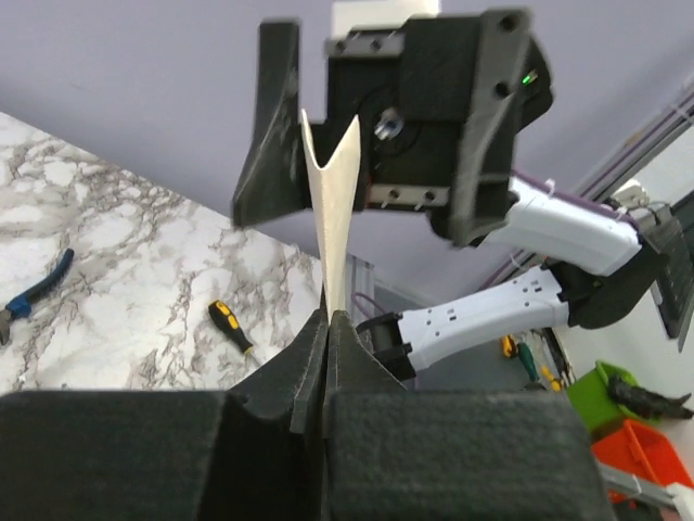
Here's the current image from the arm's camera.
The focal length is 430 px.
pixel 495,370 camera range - 85 centimetres
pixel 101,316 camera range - 50 centimetres
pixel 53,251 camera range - 53 centimetres
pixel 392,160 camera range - 24 centimetres
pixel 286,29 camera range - 22 centimetres
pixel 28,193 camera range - 56 centimetres
